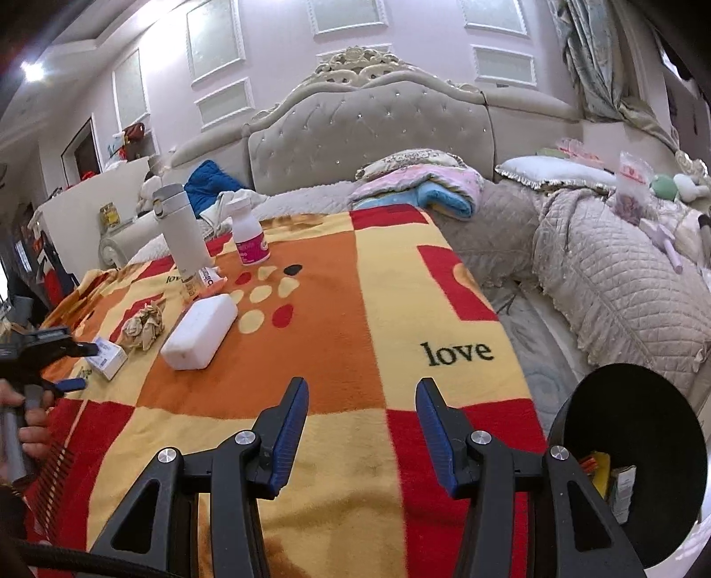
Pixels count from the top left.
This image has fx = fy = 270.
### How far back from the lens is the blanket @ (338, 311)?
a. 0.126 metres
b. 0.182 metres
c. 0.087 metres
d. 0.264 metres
d

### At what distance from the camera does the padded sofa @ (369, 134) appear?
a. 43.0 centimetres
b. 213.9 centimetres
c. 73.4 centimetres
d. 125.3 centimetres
d

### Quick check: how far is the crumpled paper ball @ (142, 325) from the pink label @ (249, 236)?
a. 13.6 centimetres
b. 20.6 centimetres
b

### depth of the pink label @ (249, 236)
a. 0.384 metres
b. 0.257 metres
a

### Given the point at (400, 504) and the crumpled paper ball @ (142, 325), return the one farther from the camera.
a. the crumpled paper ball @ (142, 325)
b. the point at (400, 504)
a

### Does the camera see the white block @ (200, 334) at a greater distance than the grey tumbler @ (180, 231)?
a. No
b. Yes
a

